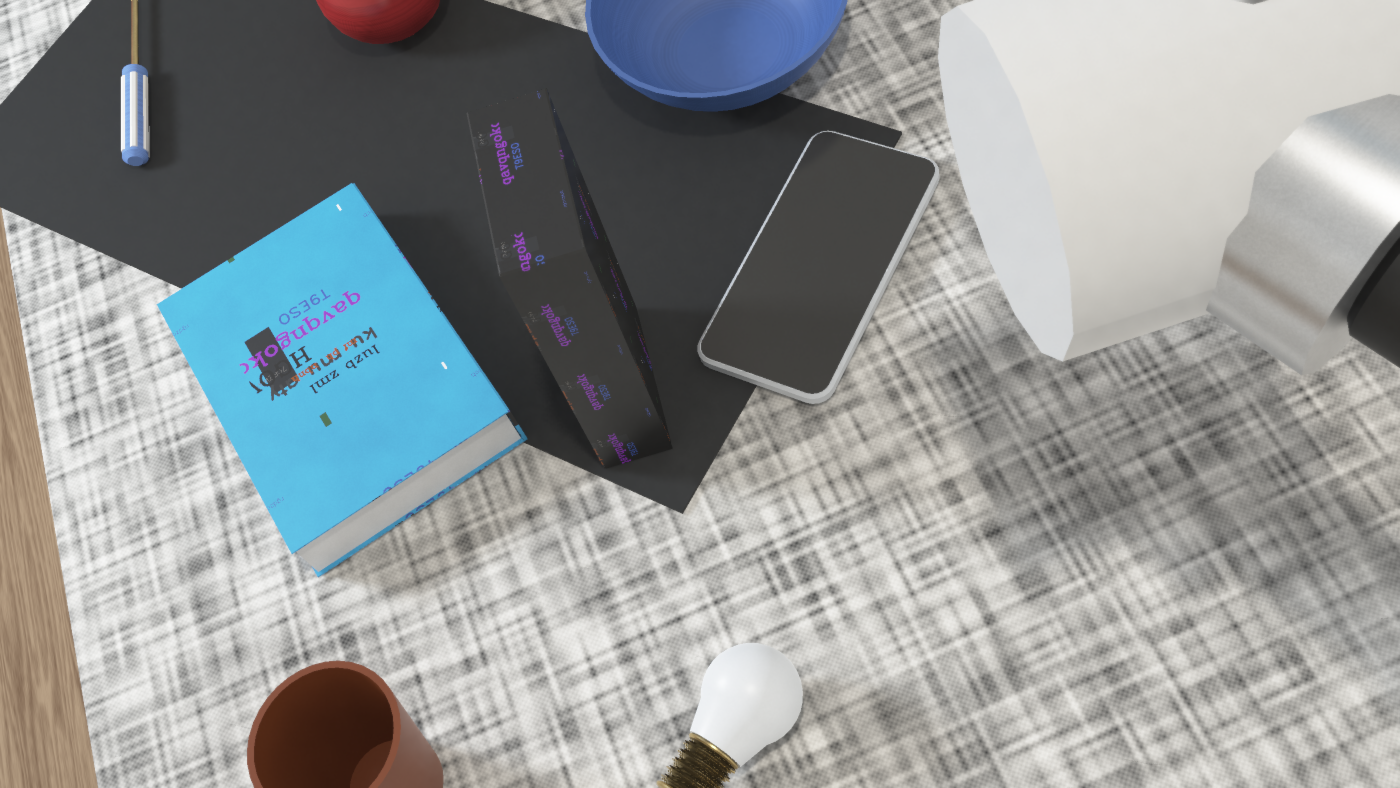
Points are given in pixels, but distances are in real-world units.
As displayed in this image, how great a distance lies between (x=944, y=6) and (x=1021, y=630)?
0.367m

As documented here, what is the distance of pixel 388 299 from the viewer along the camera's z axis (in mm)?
739

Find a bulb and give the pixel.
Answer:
(737, 715)

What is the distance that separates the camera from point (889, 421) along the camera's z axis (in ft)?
2.276

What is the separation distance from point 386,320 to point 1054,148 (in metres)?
0.437

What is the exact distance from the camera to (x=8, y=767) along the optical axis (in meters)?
1.453

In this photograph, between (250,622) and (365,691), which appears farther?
(250,622)

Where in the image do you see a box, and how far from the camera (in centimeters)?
(566, 276), 56.5 centimeters

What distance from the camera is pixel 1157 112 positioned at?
0.376 meters

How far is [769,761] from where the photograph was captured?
0.626 m

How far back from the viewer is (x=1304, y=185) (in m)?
0.374

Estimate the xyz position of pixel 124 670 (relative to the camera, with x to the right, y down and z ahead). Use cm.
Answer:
(-28.1, 13.5, 70.3)

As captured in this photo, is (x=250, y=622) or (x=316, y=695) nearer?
(x=316, y=695)

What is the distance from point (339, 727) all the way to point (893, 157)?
1.292 ft

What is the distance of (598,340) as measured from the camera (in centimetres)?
60.8

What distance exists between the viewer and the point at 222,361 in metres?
0.739

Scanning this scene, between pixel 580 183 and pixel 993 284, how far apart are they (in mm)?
223

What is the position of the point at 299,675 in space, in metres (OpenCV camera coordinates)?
(-0.166, 0.117, 0.597)

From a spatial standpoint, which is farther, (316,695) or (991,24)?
(316,695)
